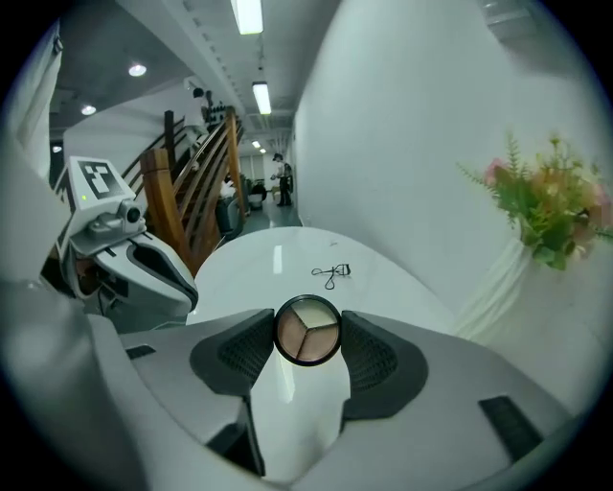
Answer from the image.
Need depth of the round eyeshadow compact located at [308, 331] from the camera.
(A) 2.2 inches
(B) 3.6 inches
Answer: (B) 3.6 inches
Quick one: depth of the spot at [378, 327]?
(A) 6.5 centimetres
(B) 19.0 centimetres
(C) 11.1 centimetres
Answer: (A) 6.5 centimetres
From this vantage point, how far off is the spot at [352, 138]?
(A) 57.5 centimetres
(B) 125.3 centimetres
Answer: (A) 57.5 centimetres
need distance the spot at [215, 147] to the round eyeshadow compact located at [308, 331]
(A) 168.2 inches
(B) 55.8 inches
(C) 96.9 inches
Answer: (C) 96.9 inches
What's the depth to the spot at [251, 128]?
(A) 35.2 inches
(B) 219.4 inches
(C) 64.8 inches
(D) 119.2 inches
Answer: (D) 119.2 inches
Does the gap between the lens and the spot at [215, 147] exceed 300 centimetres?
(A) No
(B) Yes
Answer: (A) No
